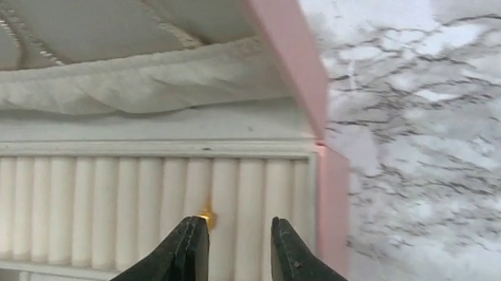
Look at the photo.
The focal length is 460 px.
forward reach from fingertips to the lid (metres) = 0.057
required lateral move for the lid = left
